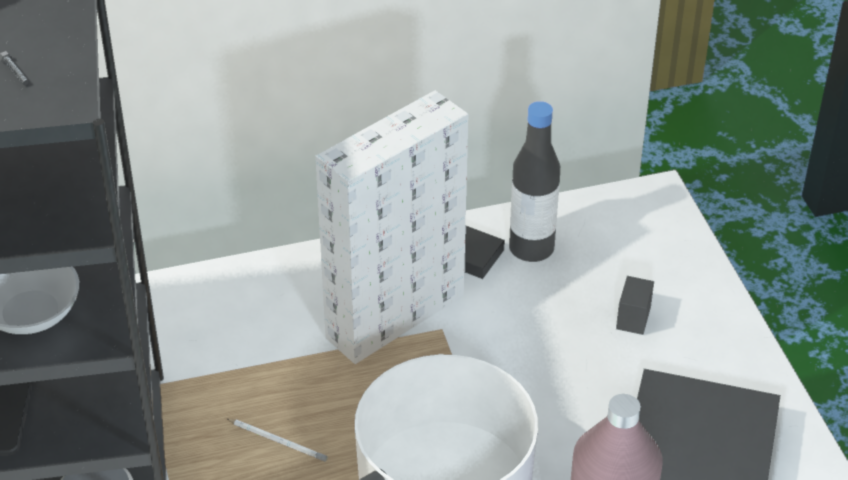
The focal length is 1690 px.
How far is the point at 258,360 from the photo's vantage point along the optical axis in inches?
81.50

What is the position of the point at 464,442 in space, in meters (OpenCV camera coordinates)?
(0.047, 0.236, 1.972)

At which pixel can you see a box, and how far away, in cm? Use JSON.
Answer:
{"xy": [393, 224], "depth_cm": 196.0}

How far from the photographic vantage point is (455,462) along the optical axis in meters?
1.951

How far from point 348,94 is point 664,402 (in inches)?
23.98

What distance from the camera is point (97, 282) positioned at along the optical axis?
5.653 ft

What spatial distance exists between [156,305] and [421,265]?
35.0 centimetres

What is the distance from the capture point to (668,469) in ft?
6.226

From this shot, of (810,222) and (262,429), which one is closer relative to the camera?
(262,429)

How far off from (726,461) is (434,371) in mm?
344

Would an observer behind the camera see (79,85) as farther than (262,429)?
No

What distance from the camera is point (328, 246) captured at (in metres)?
1.970

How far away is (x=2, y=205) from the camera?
62.49 inches

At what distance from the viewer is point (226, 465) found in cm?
195.2

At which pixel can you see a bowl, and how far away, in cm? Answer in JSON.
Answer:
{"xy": [36, 299], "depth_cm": 170.0}

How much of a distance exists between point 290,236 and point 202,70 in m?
0.332

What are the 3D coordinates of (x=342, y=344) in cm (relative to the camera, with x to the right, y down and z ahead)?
(-9.9, 12.7, 206.6)

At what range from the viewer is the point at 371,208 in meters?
1.914

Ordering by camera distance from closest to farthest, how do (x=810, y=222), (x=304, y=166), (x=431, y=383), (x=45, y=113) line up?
(x=45, y=113), (x=431, y=383), (x=304, y=166), (x=810, y=222)
